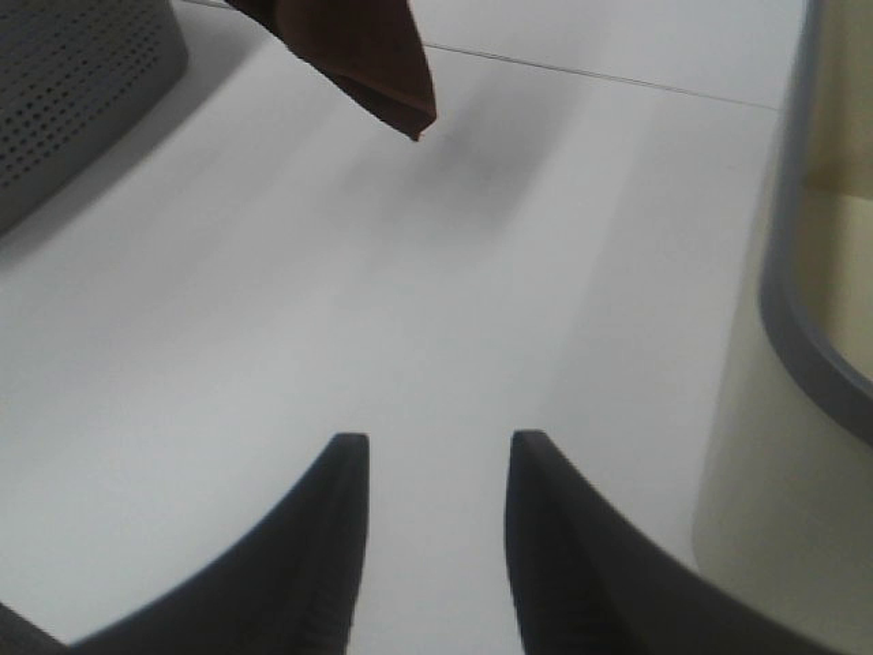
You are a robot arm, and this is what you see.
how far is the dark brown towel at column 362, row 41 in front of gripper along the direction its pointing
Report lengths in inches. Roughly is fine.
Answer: About 13 in
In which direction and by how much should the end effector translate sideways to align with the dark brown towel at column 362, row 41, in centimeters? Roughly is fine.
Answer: 4 cm to the left
